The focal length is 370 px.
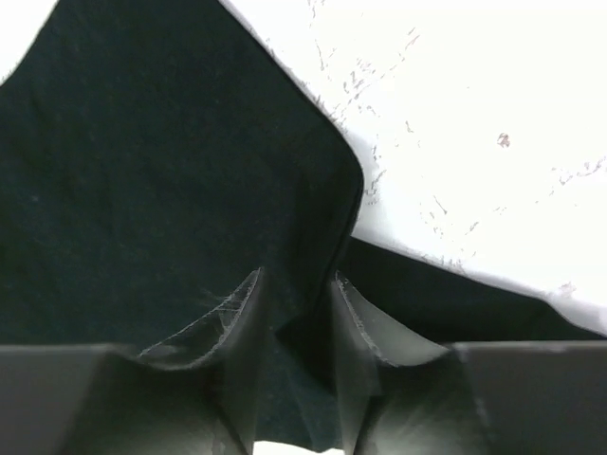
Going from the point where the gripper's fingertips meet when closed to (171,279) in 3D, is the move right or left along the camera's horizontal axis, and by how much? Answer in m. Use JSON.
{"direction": "left", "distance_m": 0.063}

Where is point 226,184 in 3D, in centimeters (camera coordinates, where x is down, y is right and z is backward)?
(-2.0, -3.4, -16.7)

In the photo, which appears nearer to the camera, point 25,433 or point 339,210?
point 25,433

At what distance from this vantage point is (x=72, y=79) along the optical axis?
16.0 centimetres

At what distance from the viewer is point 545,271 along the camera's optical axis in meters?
0.168

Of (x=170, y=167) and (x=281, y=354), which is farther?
(x=281, y=354)

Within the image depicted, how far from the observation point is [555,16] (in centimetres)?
13.4

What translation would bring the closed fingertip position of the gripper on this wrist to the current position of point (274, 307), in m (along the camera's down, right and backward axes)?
(0.018, -0.011, -0.034)

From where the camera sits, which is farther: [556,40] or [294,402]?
[294,402]

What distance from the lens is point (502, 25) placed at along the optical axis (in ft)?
0.450

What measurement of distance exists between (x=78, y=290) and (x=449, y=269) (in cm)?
18.8

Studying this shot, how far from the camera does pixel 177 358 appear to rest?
0.067 m

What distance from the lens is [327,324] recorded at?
18.6 centimetres

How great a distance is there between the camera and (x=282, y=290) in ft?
0.588

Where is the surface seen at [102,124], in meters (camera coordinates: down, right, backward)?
(-0.046, -0.089, -0.164)

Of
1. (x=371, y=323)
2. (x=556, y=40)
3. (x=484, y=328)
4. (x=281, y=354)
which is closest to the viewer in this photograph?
(x=371, y=323)

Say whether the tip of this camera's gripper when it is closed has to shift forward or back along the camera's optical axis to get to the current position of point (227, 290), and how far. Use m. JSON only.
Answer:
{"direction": "forward", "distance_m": 0.035}

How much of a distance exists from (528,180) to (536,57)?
48mm

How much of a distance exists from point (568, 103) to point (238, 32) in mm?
133

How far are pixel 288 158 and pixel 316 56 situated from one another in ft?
0.139

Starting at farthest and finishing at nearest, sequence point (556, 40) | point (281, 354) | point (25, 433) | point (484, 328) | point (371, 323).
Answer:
point (281, 354), point (484, 328), point (556, 40), point (371, 323), point (25, 433)

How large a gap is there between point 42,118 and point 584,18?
8.86 inches

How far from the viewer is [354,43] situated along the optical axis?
0.145 meters

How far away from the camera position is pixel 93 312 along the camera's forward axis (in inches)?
7.73

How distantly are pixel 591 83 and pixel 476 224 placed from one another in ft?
0.220

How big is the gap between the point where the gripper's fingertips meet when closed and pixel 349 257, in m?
0.034

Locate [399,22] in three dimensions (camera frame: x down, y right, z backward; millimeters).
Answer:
(-79, 38, -141)
